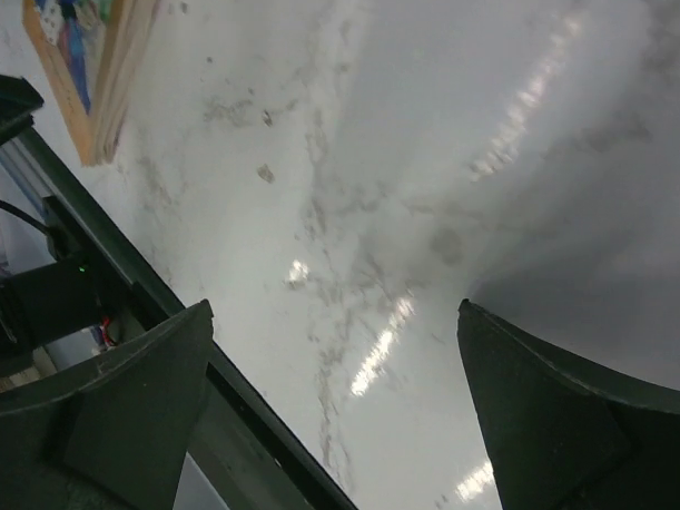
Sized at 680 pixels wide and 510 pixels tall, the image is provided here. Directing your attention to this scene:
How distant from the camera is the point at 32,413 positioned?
2.52 inches

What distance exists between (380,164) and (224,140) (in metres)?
0.093

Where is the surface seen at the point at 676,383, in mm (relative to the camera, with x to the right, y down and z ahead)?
(90, 34, 115)

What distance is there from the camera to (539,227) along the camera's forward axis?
126 millimetres

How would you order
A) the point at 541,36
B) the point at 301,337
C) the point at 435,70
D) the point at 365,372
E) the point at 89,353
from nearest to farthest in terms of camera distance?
the point at 541,36 < the point at 435,70 < the point at 365,372 < the point at 301,337 < the point at 89,353

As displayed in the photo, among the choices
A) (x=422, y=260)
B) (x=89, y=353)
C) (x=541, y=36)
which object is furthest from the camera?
(x=89, y=353)

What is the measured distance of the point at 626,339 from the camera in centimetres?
12.0

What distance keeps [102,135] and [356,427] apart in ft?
0.800

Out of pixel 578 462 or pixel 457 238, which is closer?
pixel 578 462

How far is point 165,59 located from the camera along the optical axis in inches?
8.77

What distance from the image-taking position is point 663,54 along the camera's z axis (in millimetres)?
96

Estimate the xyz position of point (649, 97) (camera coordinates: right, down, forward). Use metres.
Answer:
(0.072, -0.037, 0.100)

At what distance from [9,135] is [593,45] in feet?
0.884

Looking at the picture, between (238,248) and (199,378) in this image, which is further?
(238,248)

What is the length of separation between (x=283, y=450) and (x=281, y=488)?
0.031 metres

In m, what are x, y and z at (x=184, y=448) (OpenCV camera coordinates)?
(-0.044, 0.055, 0.123)

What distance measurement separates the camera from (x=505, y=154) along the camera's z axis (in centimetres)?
12.6

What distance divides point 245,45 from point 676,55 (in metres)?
0.150

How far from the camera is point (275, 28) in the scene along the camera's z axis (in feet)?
0.550

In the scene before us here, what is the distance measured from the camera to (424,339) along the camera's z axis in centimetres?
16.9

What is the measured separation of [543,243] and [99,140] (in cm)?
28.4

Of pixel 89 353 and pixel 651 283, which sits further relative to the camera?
pixel 89 353

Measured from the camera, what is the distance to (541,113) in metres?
0.116
